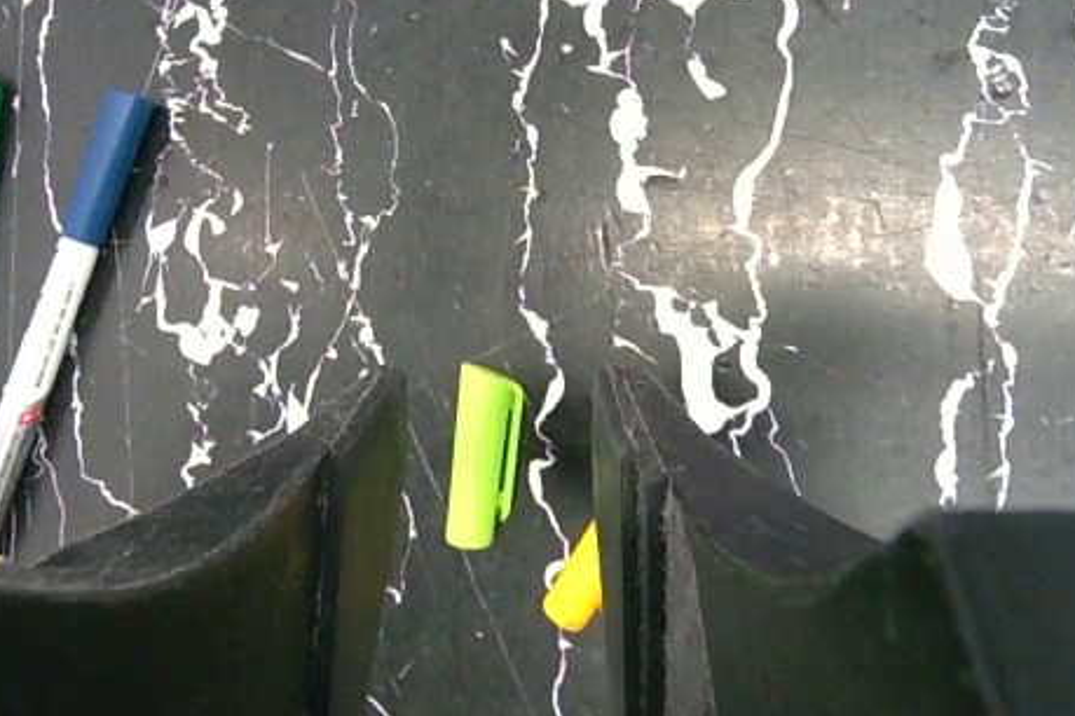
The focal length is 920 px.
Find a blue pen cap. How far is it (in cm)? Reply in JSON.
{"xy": [127, 113], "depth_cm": 23.7}
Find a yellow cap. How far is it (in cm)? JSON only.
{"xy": [574, 597], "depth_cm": 20.4}
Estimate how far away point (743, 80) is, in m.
0.21
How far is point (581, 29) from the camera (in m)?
0.22
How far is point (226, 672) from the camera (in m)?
0.06
